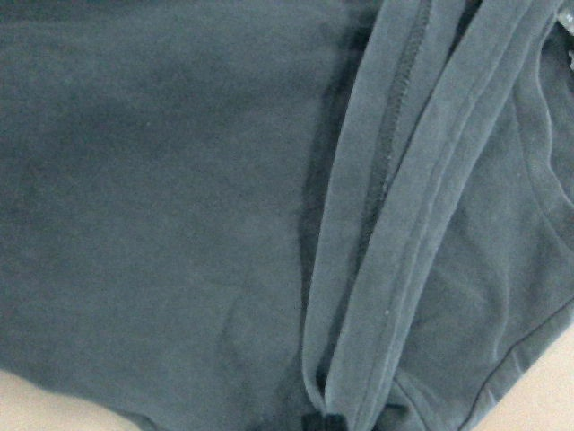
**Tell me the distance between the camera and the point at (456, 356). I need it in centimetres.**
19.3 cm

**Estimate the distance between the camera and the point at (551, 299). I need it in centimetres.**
20.6 cm

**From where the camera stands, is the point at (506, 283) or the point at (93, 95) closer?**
The point at (93, 95)

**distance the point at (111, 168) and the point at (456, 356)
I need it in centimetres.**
17.1 cm

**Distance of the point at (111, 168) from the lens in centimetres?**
15.6 cm

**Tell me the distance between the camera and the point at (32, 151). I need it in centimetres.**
14.8 cm

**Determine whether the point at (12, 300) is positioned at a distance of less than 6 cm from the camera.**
No

